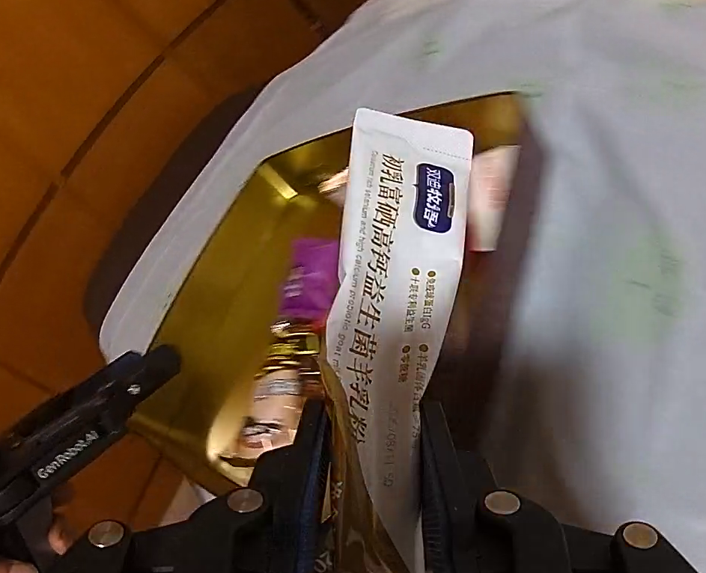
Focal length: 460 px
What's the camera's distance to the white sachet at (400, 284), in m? Depth: 0.127 metres.
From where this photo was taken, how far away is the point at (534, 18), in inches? The camera is 14.6 inches from the point at (534, 18).
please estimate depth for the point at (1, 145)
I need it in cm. The camera is 70.8 centimetres from the point at (1, 145).
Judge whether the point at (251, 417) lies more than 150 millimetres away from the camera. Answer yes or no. yes
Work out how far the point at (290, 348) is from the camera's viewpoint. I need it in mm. Close to 281 millimetres.
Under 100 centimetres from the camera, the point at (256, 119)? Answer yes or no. yes
